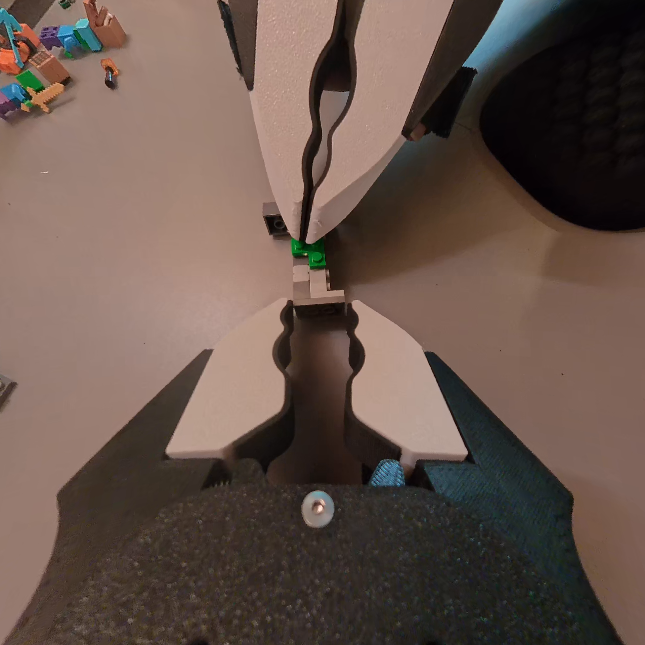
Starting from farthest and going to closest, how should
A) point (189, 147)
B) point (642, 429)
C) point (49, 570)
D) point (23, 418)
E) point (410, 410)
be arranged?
point (189, 147), point (23, 418), point (642, 429), point (410, 410), point (49, 570)

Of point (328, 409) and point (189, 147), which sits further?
point (189, 147)

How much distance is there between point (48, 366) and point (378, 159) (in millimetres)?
206

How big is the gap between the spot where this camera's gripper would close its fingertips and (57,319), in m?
0.161

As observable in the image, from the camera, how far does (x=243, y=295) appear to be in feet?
0.520

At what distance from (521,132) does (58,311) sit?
29.4cm

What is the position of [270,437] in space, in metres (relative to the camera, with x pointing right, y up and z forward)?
(-0.013, -0.029, 0.069)

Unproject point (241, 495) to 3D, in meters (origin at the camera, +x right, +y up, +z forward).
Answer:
(-0.015, -0.032, 0.051)

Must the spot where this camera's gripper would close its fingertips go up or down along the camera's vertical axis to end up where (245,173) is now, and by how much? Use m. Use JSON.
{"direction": "up", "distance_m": 0.092}

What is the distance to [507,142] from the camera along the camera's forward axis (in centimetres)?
16.0

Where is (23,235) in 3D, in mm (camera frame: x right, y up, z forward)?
(-205, 60, 185)

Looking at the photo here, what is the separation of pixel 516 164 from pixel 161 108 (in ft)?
0.835

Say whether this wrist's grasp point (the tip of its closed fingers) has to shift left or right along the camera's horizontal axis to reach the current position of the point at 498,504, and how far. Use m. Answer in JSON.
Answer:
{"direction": "right", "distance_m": 0.036}

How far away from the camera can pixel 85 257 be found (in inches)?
6.92

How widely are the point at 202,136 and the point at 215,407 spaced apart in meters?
0.209

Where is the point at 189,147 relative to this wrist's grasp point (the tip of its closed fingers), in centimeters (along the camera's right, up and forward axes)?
(-9.4, 11.6, 5.1)

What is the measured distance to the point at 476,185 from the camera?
0.165 metres

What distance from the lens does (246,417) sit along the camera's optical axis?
0.070m

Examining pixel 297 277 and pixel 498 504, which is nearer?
pixel 498 504

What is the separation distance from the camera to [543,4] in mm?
202

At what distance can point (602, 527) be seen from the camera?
0.369ft

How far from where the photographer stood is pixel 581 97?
15.3 cm

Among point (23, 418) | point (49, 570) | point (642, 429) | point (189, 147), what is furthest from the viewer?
point (189, 147)

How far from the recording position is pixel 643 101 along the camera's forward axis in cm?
14.7

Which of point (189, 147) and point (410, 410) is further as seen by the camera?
point (189, 147)

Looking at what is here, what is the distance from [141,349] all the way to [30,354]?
0.227ft

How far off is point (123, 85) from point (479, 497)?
0.343 metres
